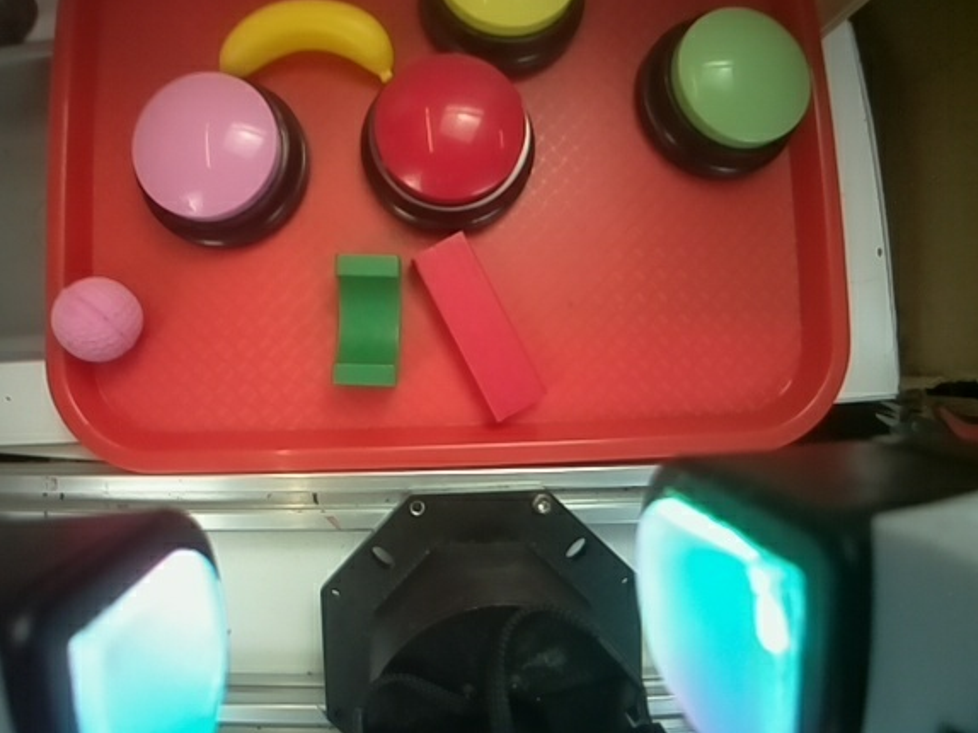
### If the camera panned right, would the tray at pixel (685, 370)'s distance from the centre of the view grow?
No.

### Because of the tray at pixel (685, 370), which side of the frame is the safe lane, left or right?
Left.

